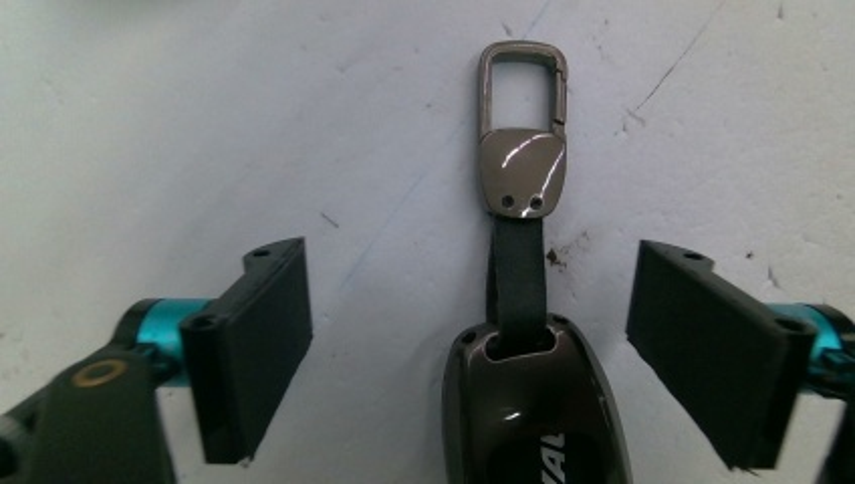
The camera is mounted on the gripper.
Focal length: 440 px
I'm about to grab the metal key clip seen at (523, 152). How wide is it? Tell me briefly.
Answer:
0.8 in, roughly.
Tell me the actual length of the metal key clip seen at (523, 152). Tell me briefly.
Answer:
Roughly 1.7 in.
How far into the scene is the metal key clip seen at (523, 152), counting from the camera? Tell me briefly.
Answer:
Looks like 4.0 in.
